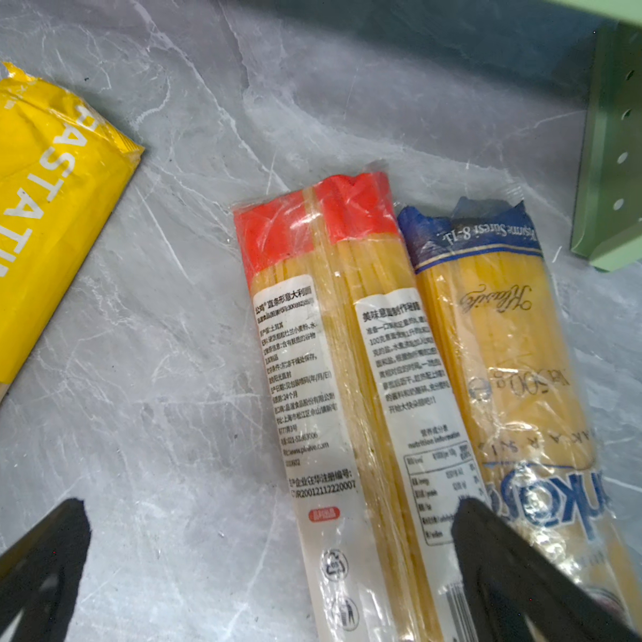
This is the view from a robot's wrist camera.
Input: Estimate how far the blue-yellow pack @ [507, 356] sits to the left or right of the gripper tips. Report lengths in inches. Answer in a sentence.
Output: Measured sideways from the fingers, the position of the blue-yellow pack @ [507, 356] is 4.1 inches right.
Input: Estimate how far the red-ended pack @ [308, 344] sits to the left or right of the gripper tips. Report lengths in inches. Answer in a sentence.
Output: Measured sideways from the fingers, the position of the red-ended pack @ [308, 344] is 0.7 inches right.
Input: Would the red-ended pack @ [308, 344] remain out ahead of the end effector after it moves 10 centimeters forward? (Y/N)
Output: N
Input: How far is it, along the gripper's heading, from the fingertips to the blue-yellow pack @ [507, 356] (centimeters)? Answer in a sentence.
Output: The forward offset of the blue-yellow pack @ [507, 356] from the gripper's fingertips along the gripper's axis is 7.1 centimeters.
